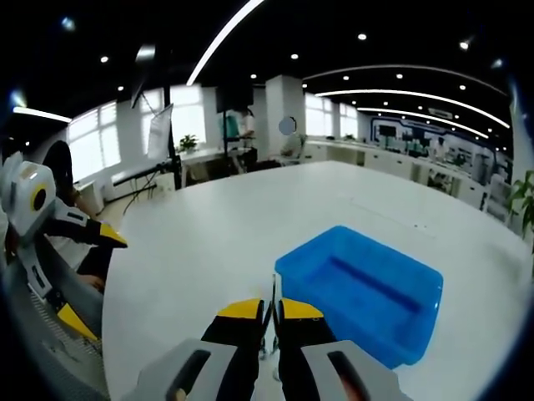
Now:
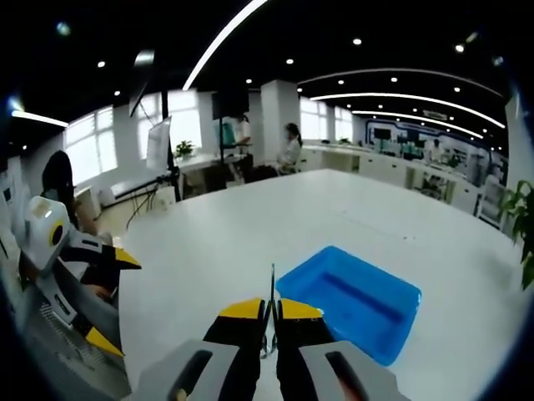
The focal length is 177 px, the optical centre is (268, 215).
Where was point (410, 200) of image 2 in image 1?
[417, 192]
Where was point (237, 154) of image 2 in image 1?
[241, 148]
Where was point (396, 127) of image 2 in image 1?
[402, 125]
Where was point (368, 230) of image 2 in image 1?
[377, 217]
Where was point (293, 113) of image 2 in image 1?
[298, 108]
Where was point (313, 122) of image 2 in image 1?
[318, 118]
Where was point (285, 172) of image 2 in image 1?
[290, 164]
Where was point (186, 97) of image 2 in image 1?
[190, 92]
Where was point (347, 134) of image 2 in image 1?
[352, 131]
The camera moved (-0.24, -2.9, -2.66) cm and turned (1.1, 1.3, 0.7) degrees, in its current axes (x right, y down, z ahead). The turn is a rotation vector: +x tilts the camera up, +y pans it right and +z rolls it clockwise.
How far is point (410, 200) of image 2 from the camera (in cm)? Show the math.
In image 1: (417, 192)
Lens distortion: too large to triangulate
Estimated depth ~ 56.3 cm
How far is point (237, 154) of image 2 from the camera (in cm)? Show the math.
In image 1: (241, 148)
Lens distortion: small
With the camera's turn undone = (241, 148) rotated by (-1.1, -1.3, -0.7) degrees = (236, 152)
Shift in y = 152 - 154 = -2 px, too small to triangulate
Estimated depth ~ 223.0 cm
